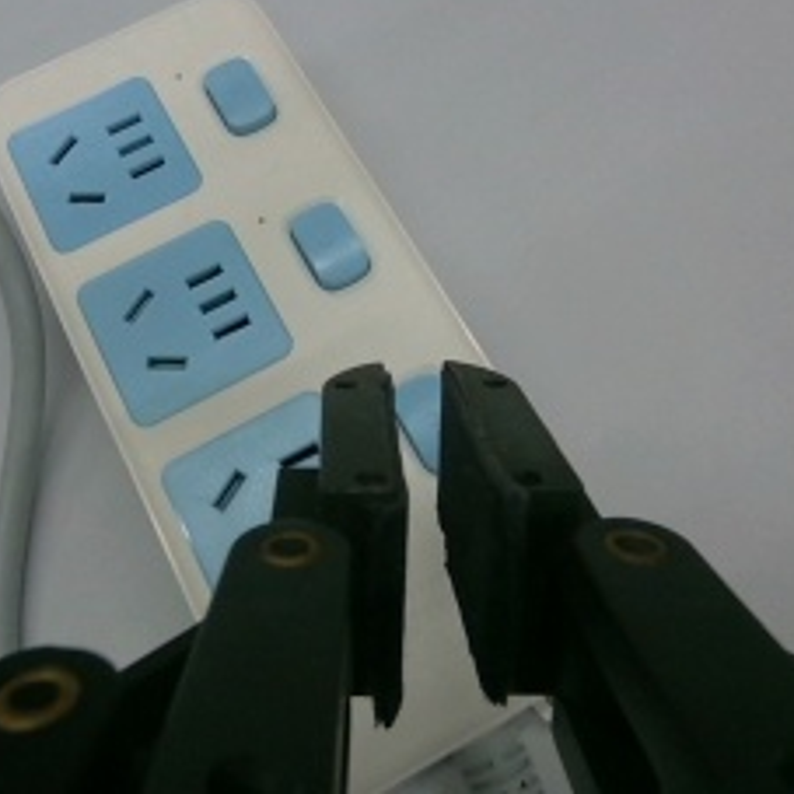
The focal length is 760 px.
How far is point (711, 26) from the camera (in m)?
0.21
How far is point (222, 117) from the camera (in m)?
0.17
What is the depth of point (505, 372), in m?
0.18
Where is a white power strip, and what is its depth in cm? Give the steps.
Pixel: (222, 285)
Edge pixels: (131, 463), (456, 315)
Apparent size = sqrt((456 - 131)**2 + (463 - 315)**2) = 357 px
Real size ~ 6.9 cm
Distance from the camera = focal length * real size / apparent size = 760 * 6.9 / 357 = 14.7 cm
